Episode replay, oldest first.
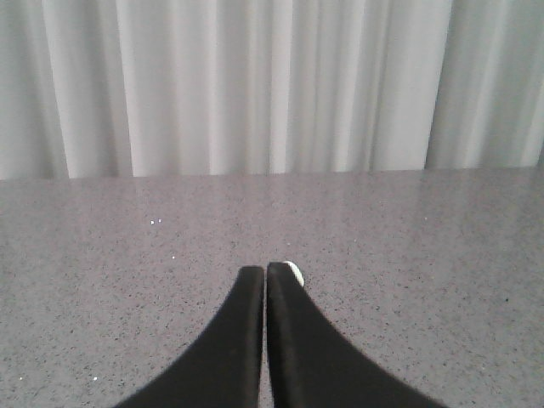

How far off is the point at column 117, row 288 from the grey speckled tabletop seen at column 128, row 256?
~66 millimeters
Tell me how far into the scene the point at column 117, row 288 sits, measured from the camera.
~481 millimeters
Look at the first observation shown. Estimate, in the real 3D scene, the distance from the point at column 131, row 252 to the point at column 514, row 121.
~765 millimeters
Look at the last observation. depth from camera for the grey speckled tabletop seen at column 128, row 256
~541 millimeters
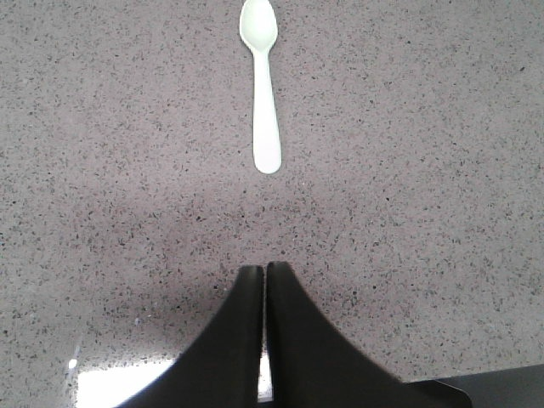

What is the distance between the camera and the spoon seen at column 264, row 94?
~337 millimeters
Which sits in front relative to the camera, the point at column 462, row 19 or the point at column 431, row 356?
the point at column 431, row 356
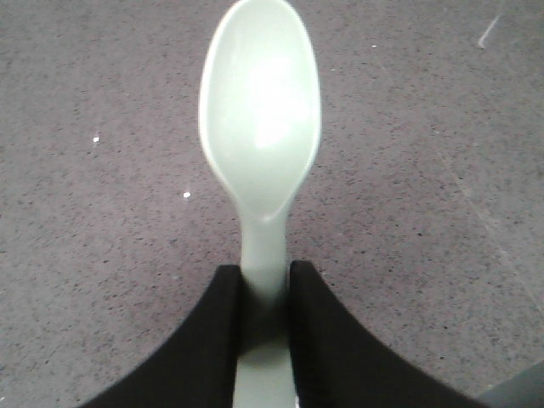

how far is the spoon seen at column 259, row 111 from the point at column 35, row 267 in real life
~361 millimeters
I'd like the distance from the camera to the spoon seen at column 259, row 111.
~107 millimeters
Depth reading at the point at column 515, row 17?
~496 millimeters
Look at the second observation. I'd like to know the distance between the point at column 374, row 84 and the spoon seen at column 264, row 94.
~98 millimeters
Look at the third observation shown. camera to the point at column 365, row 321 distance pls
~371 millimeters
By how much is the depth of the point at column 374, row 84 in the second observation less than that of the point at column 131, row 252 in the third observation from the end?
188 millimeters
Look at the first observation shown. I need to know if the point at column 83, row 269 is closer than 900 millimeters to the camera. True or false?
true
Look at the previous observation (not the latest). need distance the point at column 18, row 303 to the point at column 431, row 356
~287 millimeters
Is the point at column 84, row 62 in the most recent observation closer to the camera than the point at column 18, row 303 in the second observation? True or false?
false
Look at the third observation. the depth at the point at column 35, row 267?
~387 millimeters
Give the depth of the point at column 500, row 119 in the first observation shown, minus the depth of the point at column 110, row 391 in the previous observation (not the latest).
566 millimeters
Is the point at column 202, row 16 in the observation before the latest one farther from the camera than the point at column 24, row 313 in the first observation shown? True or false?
false
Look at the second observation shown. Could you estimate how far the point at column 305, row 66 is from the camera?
~360 millimeters
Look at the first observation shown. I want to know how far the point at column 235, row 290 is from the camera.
~100 millimeters
